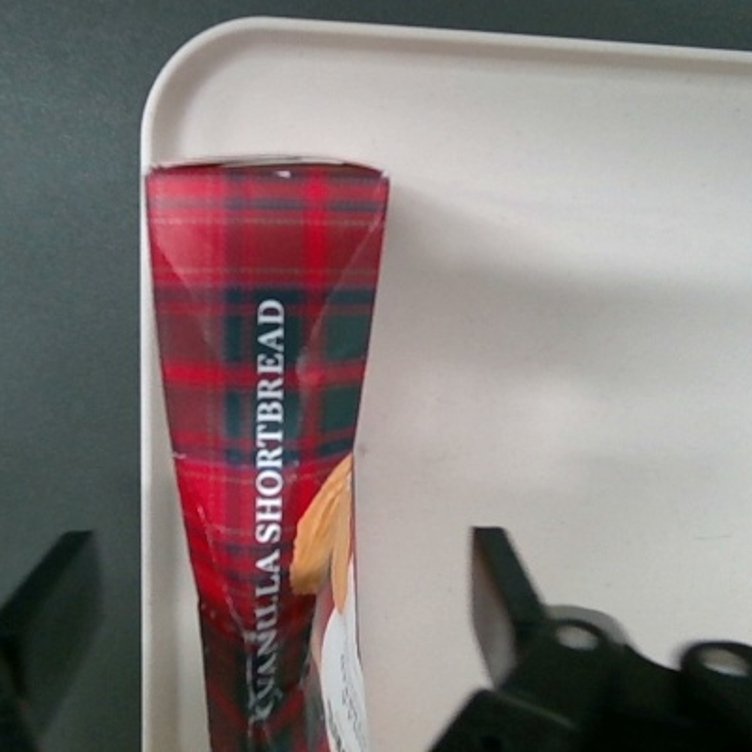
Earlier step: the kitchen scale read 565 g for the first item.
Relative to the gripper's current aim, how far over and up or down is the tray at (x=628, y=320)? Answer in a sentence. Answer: Shift it 10.8 cm right and 3.7 cm up.
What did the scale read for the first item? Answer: The scale read 565 g for the first item.
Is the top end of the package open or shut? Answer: Shut
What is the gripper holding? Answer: The gripper isn't holding anything; its jaws are open.
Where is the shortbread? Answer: The shortbread box is on the white tray, by its left edge.
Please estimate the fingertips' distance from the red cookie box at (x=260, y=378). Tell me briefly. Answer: Around 6.3 cm, I'd say.
